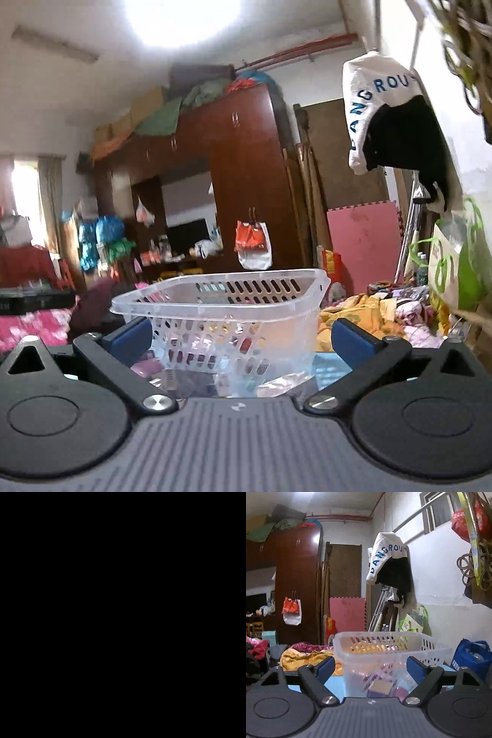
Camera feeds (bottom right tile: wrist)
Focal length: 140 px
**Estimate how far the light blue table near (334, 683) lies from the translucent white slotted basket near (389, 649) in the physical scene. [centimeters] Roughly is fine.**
20 cm.

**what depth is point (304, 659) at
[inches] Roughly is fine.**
41 in.

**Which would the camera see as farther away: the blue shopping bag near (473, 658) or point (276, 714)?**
The blue shopping bag near (473, 658).

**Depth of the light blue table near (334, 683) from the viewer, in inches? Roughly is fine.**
14 in.

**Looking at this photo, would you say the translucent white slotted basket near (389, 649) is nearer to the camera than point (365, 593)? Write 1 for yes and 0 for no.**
1

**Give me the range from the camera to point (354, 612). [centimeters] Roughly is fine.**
291 cm.

